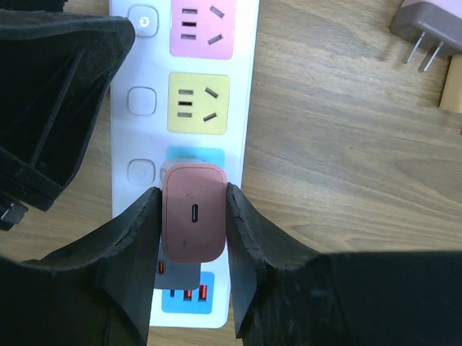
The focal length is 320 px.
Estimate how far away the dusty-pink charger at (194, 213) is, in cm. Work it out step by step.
Real size ≈ 4.3 cm
Opposite edges: (194, 164), (194, 262)
Apparent size = 262 - 164 = 98 px
Depth = focal length * real size / apparent size = 320 * 4.3 / 98 = 14.0 cm
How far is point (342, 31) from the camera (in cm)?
20.1
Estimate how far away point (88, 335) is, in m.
0.065
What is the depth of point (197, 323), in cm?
22.0
